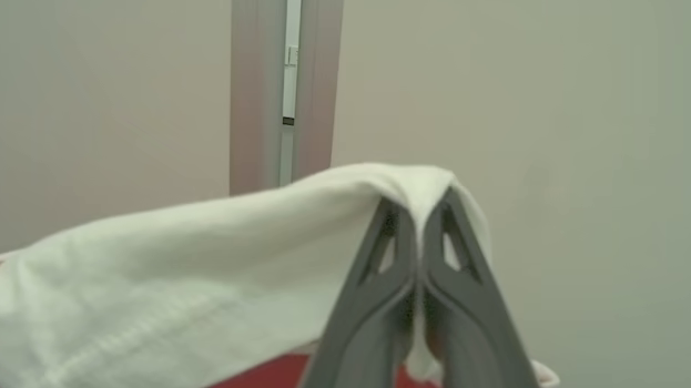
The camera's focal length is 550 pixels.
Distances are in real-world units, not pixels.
A straight line from the point at <576, 221> to the point at <684, 97> would be 0.117 meters long.
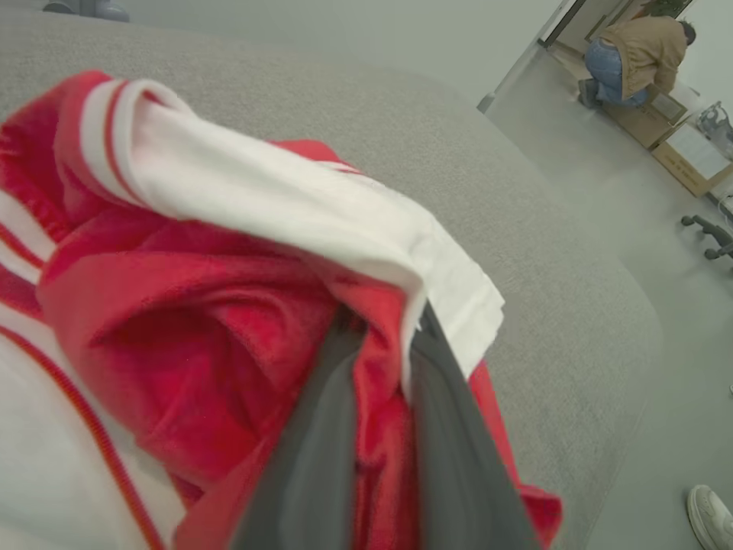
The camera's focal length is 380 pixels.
A straight line from the point at <720, 353> to the grey floor at <648, 230> would be 0.681 meters long.
